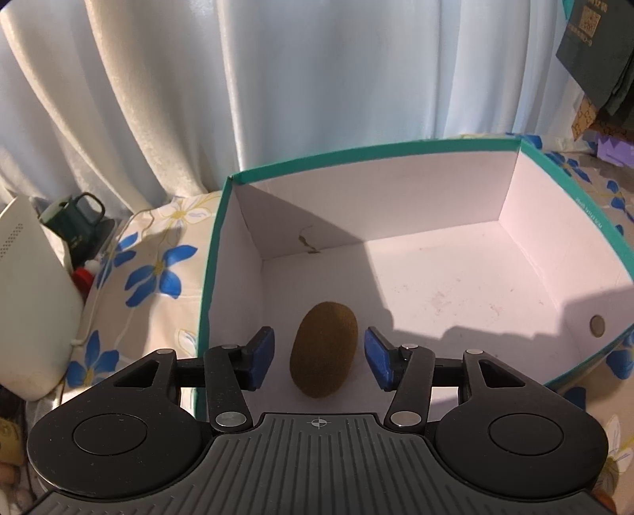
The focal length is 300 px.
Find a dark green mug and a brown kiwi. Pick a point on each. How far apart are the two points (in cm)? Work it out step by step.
Dark green mug: at (78, 238), depth: about 35.3 cm
Brown kiwi: at (324, 346), depth: about 19.8 cm
Difference across the image: about 39.2 cm
Depth difference = 35.3 - 19.8 = 15.5 cm
Straight-line distance = sqrt(difference across the image^2 + depth difference^2) = sqrt(39.2^2 + 15.5^2) = 42.2 cm
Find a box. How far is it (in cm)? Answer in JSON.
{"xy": [452, 245], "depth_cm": 28.7}
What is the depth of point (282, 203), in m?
0.258
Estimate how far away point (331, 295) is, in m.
0.267
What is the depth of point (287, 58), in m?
0.299
